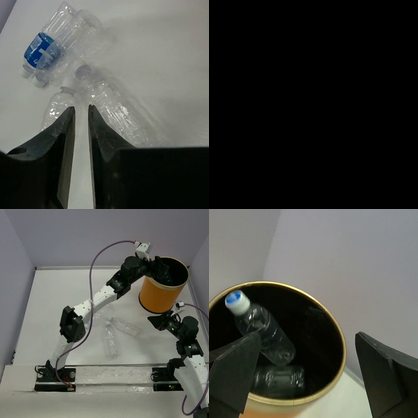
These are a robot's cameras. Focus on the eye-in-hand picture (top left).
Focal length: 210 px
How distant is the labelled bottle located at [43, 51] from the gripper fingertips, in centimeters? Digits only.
36.2

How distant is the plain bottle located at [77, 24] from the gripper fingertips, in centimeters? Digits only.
27.8

